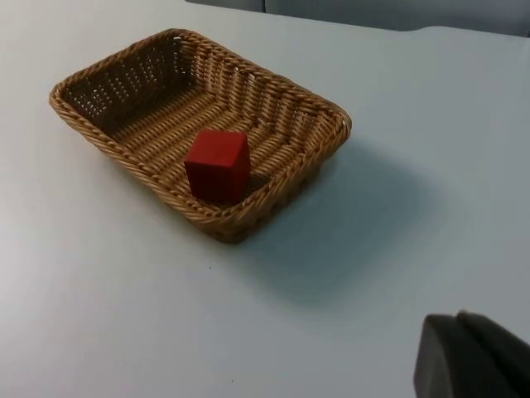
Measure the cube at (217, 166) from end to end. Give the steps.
Actual size ≈ 7.4 cm
Edges: (217, 130), (217, 204)
Size in pixels = 204 - 130 = 74 px
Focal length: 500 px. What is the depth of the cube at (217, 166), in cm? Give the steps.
Depth = focal length · actual size / size in pixels = 500 · 7.4 / 74 = 50.0 cm
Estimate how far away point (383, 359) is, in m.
0.403
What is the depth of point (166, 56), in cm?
62.9
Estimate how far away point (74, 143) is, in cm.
59.5
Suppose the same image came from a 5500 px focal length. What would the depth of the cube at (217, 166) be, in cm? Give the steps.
Depth = focal length · actual size / size in pixels = 5500 · 7.4 / 74 = 550.0 cm
